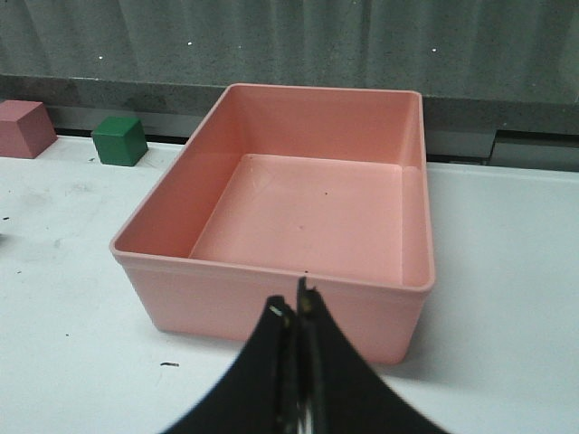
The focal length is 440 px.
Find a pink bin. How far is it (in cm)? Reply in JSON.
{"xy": [294, 183], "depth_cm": 56.8}
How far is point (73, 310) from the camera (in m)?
0.425
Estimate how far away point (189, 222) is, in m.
0.470
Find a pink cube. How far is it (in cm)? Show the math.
Position in the image: (27, 130)
Opposite edges: (28, 101), (28, 157)
Apparent span = 157 - 101 = 56 px
Actual span ≈ 8.1 cm
Depth = focal length × actual span / apparent span = 440 × 8.1 / 56 = 63.6 cm
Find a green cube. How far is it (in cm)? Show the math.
Position in the image: (119, 139)
Opposite edges: (113, 116), (126, 165)
Apparent span = √((126 - 113)² + (165 - 116)²) = 51 px
Actual span ≈ 7.1 cm
Depth = focal length × actual span / apparent span = 440 × 7.1 / 51 = 61.3 cm
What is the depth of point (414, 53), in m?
0.656
